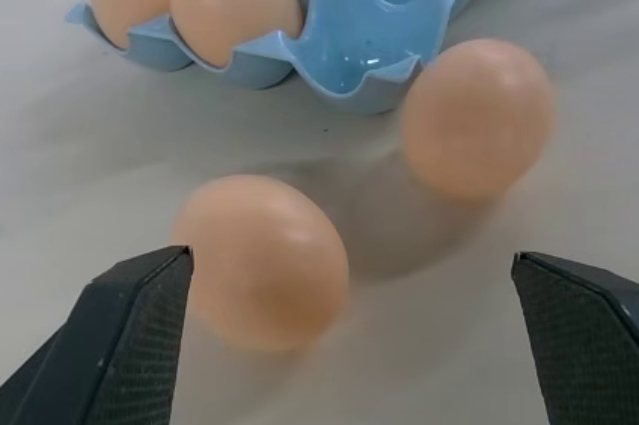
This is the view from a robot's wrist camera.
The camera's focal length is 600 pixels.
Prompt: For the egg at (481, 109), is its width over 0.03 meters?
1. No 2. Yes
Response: 2

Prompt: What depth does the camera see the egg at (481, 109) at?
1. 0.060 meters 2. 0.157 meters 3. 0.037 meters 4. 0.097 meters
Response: 2

